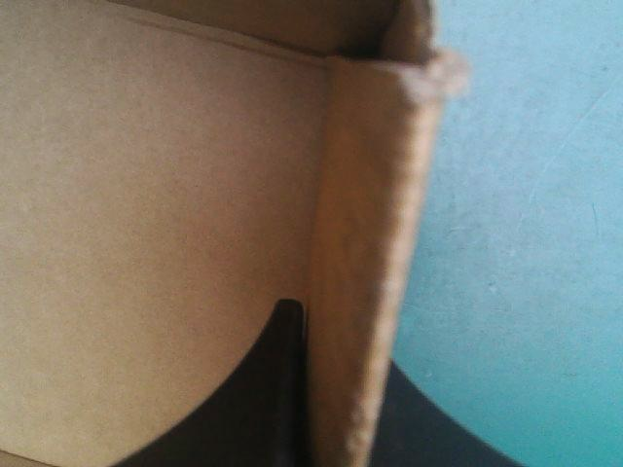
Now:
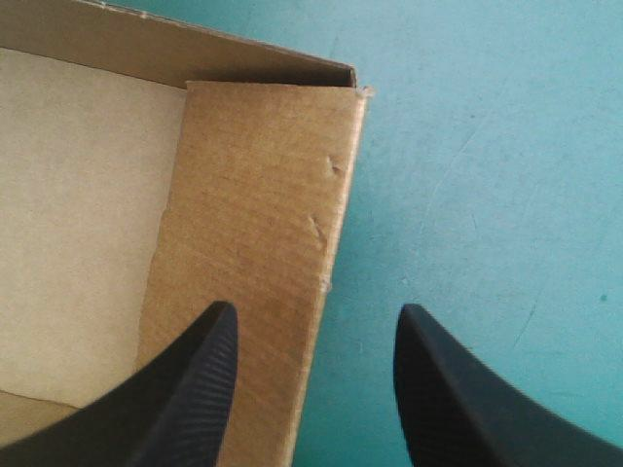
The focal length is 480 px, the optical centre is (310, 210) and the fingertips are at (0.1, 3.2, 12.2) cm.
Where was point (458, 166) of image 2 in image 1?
[578, 138]
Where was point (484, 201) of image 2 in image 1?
[609, 186]
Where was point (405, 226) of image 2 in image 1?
[499, 216]
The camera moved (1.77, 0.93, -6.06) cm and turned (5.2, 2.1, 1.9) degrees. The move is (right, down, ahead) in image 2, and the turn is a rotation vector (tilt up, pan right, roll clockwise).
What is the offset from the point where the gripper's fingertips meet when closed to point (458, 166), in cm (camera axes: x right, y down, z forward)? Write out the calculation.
Same point in image 1: (578, 138)
Lens distortion: small
Corrected for the turn = (578, 138) rotated by (-5.2, -2.1, -1.9) degrees = (551, 175)
Parallax in x = 551 - 458 = 93 px
Pixels from centre = 551 - 310 = 241 px
Depth = (focal length · move right - pixels from centre · move ahead) / parallax = (480 · 1.77 - 241 · (-6.06)) / 93 = (849.6 - (-1460.46)) / 93 = 2310.06 / 93 = 24.8 cm
Right of the camera = (x - centre x) · depth / focal length = (458 - 310) · 24.8 / 480 = 7.6 cm
Down from the camera = (y - centre y) · depth / focal length = (166 - 210) · 24.8 / 480 = -2.3 cm
Offset = (right, down, depth) - fingertips = (7.6, -2.3, 24.8) - (0.1, 3.2, 12.2) = (7.5, -5.5, 12.6) cm
Is that point where the fingertips would close? no
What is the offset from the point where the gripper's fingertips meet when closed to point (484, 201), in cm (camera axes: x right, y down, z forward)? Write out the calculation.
Same point in image 1: (609, 186)
Lens distortion: small
Corrected for the turn = (609, 186) rotated by (-5.2, -2.1, -1.9) degrees = (585, 220)
Parallax in x = 585 - 484 = 101 px
Pixels from centre = 585 - 310 = 275 px
Depth = (focal length · move right - pixels from centre · move ahead) / parallax = (480 · 1.77 - 275 · (-6.06)) / 101 = (849.6 - (-1666.5)) / 101 = 2516.1 / 101 = 24.9 cm
Right of the camera = (x - centre x) · depth / focal length = (484 - 310) · 24.9 / 480 = 9.0 cm
Down from the camera = (y - centre y) · depth / focal length = (201 - 210) · 24.9 / 480 = -0.5 cm
Offset = (right, down, depth) - fingertips = (9.0, -0.5, 24.9) - (0.1, 3.2, 12.2) = (8.9, -3.7, 12.7) cm
Is that point where the fingertips would close? no
